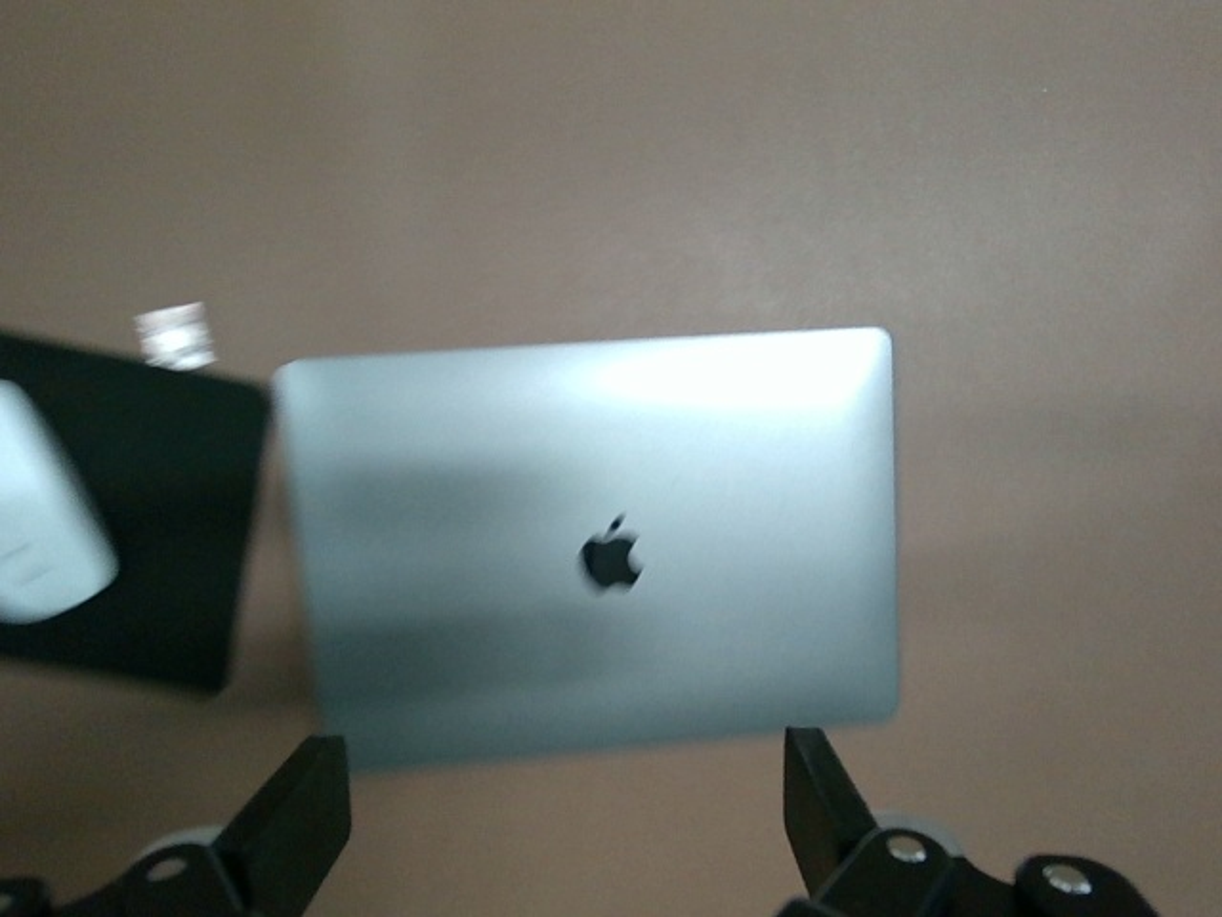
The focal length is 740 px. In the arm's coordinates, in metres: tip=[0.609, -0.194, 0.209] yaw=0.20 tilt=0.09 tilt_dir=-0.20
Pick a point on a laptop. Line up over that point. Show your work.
Laptop: at (608, 543)
Where the gripper would land: (562, 539)
Offset right in the image ≈ 0.023 m
Offset up in the image ≈ -0.003 m
Image right, in the arm's axes = (cos(yaw), sin(yaw)) = (cos(0.20), sin(0.20)) = (0.980, 0.199)
Image up, in the arm's axes = (-sin(yaw), cos(yaw)) = (-0.199, 0.980)
Move = offset right × image right + offset up × image up = 0.023 × (0.980, 0.199) + (-0.003) × (-0.199, 0.980) = (0.023, 0.002) m
Goal = tip + move = (0.609, -0.194) + (0.023, 0.002) = (0.632, -0.192) m
Length of the move = √(0.023² + 0.002²) = 0.023 m
Lined up to begin with (within 0.02 m)? 0.023 ≥ 0.02, so no
